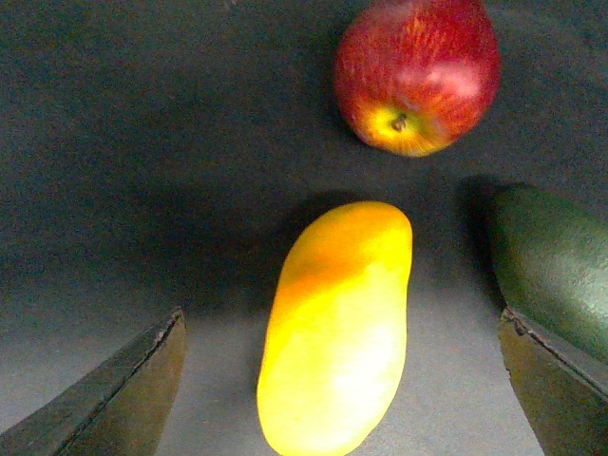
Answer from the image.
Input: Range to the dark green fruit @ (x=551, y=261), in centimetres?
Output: 15.7 cm
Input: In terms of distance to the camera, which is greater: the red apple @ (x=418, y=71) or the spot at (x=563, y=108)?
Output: The spot at (x=563, y=108)
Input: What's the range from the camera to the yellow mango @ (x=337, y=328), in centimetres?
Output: 13.8 cm
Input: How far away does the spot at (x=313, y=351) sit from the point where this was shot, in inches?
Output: 5.4 in
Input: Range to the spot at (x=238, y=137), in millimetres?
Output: 198 mm
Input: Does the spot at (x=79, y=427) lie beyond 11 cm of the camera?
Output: No
